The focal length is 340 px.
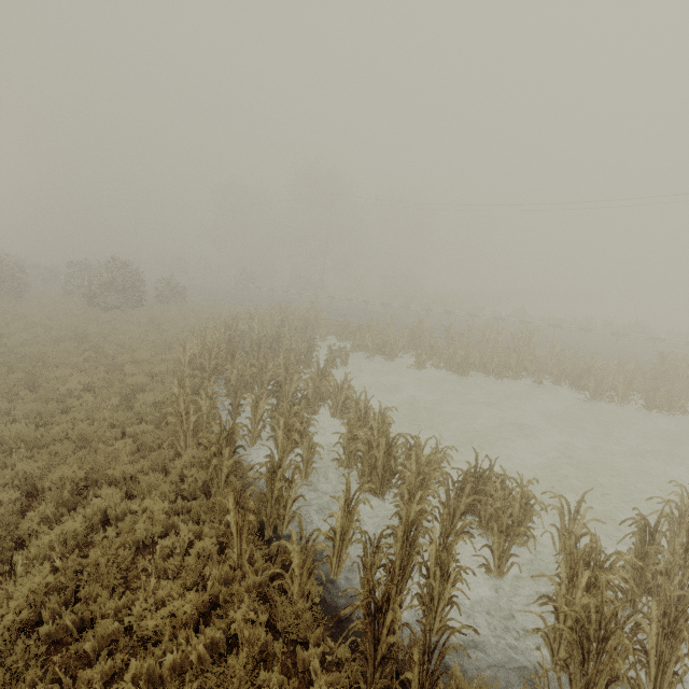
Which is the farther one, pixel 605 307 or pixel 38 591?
pixel 605 307

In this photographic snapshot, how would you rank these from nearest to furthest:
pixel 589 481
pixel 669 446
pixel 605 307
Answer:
pixel 589 481
pixel 669 446
pixel 605 307

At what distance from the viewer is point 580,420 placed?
13.7 meters

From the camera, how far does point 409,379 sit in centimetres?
1711

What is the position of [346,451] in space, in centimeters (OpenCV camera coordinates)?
(4, 257, 827)

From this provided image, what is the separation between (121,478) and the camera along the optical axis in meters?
7.04

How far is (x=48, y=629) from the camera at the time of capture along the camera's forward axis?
441 cm

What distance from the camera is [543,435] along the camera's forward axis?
12203mm

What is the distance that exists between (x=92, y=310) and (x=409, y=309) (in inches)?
1005

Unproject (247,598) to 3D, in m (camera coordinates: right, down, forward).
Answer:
(-1.33, 3.47, 4.72)

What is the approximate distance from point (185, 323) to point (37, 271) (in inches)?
1147

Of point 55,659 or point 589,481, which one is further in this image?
point 589,481

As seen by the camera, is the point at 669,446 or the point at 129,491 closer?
the point at 129,491

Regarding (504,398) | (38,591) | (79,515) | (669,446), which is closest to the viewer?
(38,591)

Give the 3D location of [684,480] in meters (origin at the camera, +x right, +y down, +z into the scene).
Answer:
(9.88, 3.96, 10.02)

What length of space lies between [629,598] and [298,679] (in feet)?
17.1
